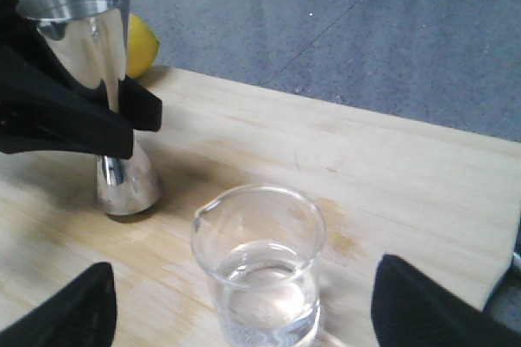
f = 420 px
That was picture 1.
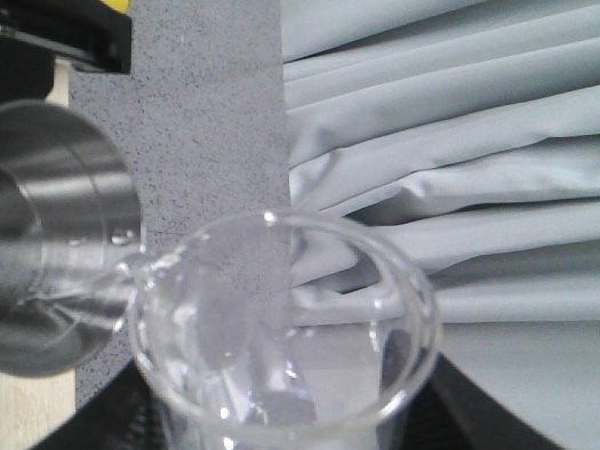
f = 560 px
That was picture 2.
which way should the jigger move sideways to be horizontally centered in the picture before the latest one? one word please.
right

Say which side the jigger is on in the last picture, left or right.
left

